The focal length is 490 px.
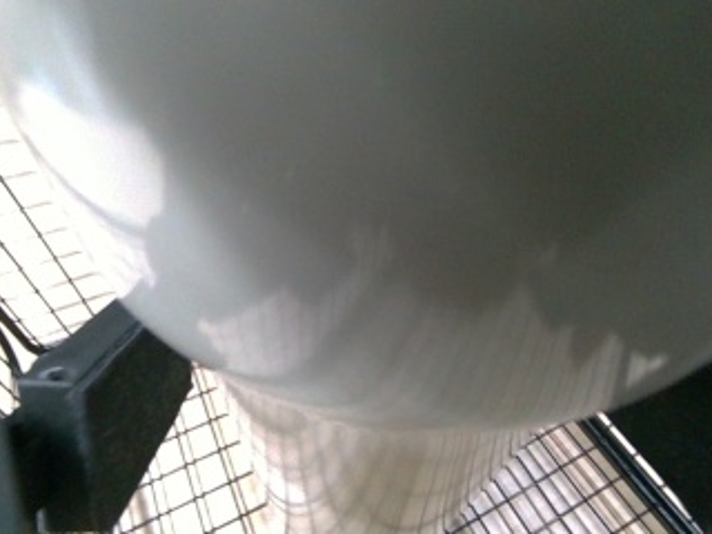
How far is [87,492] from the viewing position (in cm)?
6.1

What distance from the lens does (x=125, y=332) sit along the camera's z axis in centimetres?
6.9

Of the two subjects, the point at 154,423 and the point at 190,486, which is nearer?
the point at 154,423

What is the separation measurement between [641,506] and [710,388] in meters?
0.146

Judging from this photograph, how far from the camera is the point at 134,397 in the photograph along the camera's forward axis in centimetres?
7.0

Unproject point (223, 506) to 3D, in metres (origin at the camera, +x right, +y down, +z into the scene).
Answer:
(-0.049, 0.088, 0.175)

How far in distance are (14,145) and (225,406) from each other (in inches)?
9.90

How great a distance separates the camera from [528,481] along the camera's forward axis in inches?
7.34

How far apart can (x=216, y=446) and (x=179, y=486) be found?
1.9cm

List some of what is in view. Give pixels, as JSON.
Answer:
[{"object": "big white cup", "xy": [403, 190]}]

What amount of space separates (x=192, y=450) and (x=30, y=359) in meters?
0.090

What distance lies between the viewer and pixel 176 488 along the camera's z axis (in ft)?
0.585

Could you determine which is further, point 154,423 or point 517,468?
point 517,468

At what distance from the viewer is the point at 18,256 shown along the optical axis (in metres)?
0.251

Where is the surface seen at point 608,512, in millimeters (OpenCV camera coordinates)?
(93, 91, 181)

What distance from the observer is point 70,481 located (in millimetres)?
61

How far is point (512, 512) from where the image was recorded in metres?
0.178
